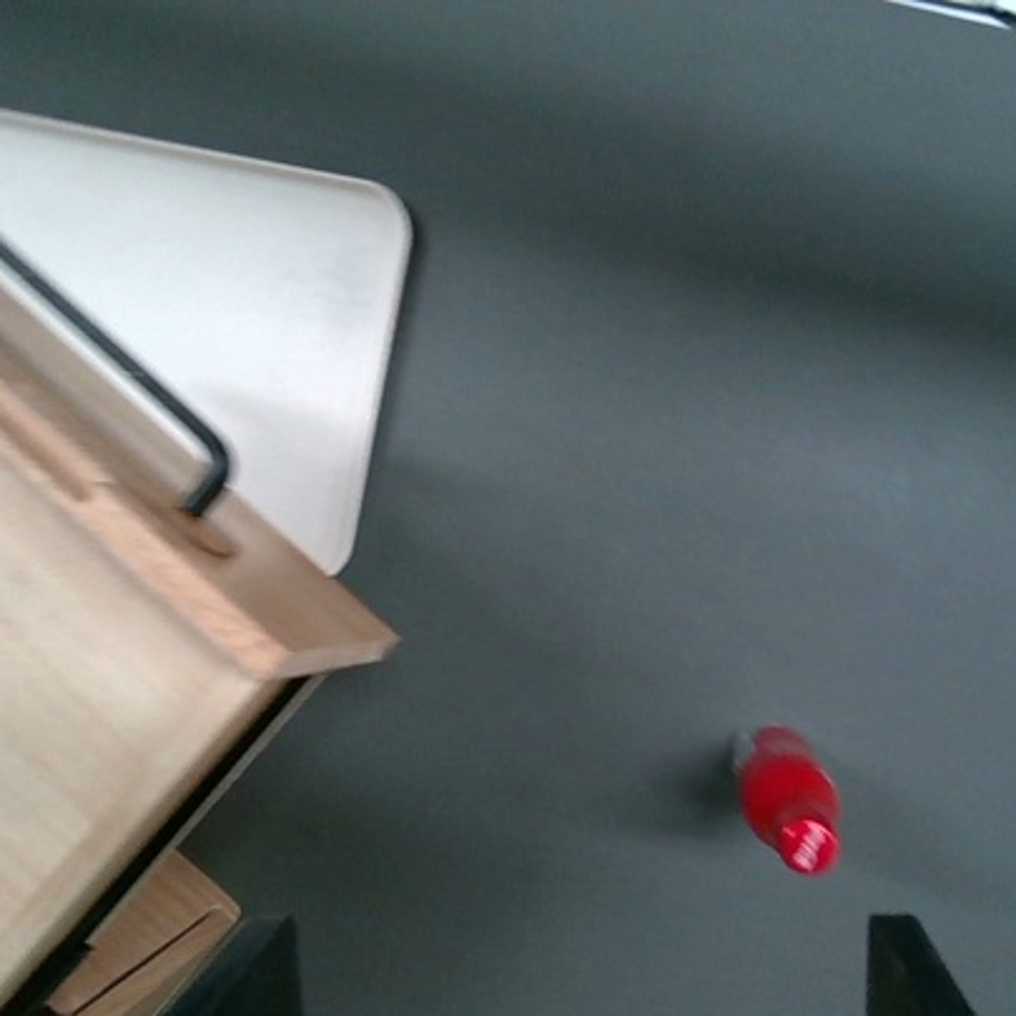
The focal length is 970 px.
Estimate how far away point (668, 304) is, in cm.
62.8
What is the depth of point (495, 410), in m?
0.64
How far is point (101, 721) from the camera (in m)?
0.44
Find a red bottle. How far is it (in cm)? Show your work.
Location: (786, 791)
Edge pixels: (746, 810), (837, 792)
Span in pixels = √((837 - 746)² + (810 - 792)²) = 93 px
Real span ≈ 4.9 cm
Distance = focal length × real span / span in pixels = 970 × 4.9 / 93 = 51.1 cm
